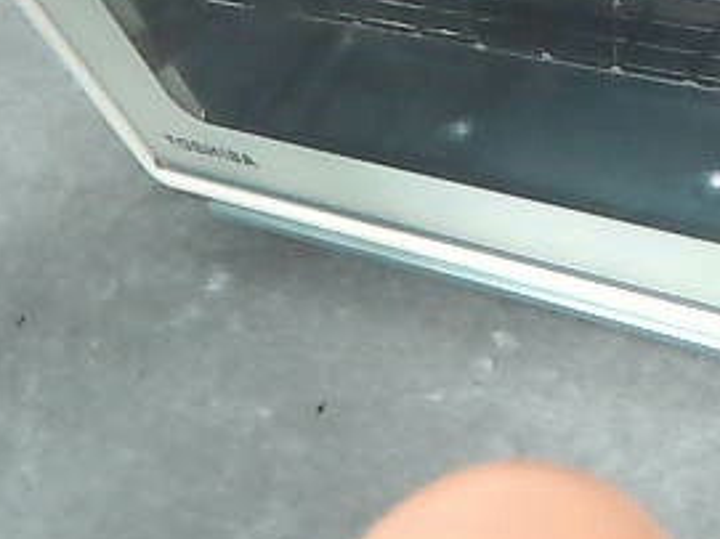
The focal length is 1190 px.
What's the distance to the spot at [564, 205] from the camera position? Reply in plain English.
I'd estimate 35.0 cm.
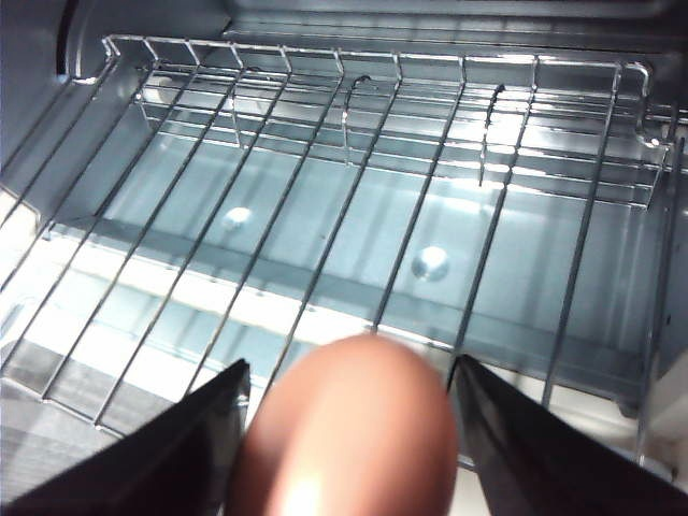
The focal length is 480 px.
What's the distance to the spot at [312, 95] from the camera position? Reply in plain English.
I'd estimate 26.6 cm.
